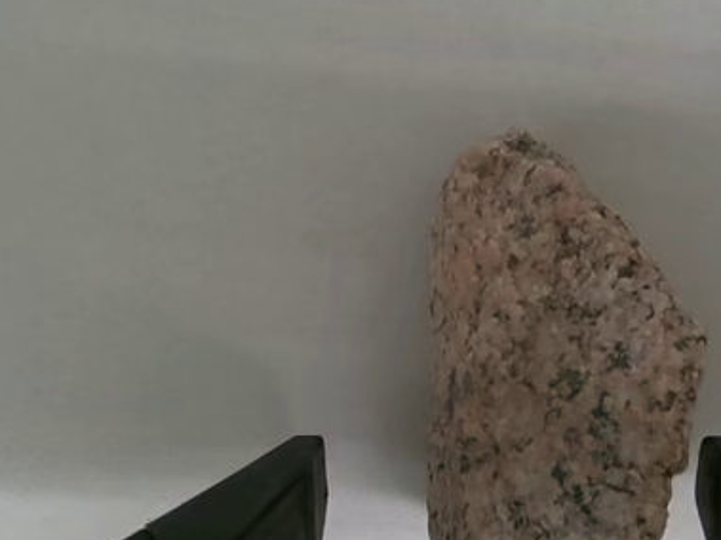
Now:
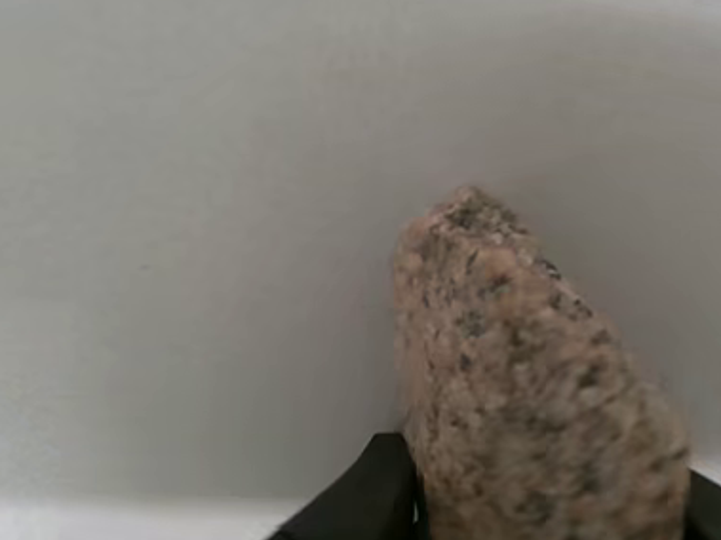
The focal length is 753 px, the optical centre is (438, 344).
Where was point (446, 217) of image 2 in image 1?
[505, 143]
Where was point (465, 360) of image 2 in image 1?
[513, 259]
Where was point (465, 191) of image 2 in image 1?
[513, 136]
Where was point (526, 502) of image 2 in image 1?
[558, 379]
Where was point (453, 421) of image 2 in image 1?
[495, 313]
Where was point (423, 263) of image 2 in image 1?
[479, 181]
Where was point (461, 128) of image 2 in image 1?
[515, 82]
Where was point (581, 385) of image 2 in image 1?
[620, 275]
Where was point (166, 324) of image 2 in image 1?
[224, 225]
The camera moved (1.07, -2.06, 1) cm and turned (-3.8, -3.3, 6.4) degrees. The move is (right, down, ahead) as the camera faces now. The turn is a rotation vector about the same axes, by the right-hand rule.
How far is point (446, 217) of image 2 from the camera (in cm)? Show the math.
Match in image 1: (505, 143)
Lens distortion: small
Without the rotation = (505, 143) rotated by (3.8, 3.3, -6.4) degrees = (524, 78)
Shift in y = 78 - 217 = -139 px
Pixels from centre = 78 - 344 = -266 px
Depth = (focal length × move down - pixels from centre × move ahead) / shift = (753 × (-2.06) - (-266) × 1) / (-139) = (-1551.18 - (-266)) / (-139) = -1285.18 / (-139) = 9.2 cm
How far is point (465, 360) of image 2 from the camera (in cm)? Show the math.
Match in image 1: (513, 259)
Lens distortion: small
Without the rotation = (513, 259) rotated by (3.8, 3.3, -6.4) degrees = (545, 197)
Shift in y = 197 - 360 = -163 px
Pixels from centre = 197 - 344 = -147 px
Depth = (focal length × move down - pixels from centre × move ahead) / shift = (753 × (-2.06) - (-147) × 1) / (-163) = (-1551.18 - (-147)) / (-163) = -1404.18 / (-163) = 8.6 cm
